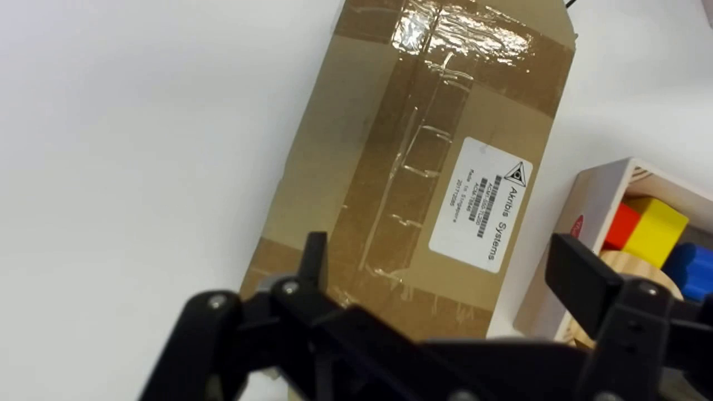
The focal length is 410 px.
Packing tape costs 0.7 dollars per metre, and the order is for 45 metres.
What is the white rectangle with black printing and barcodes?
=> It is a printed label that reads Akribis Systems.
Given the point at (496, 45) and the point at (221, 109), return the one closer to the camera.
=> The point at (496, 45).
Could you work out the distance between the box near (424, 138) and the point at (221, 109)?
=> Approximately 16.2 centimetres.
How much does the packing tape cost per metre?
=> 0.7 dollars
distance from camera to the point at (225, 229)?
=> Approximately 31.3 centimetres.
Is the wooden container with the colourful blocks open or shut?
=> Open
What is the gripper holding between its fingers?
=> Nothing, it looks empty
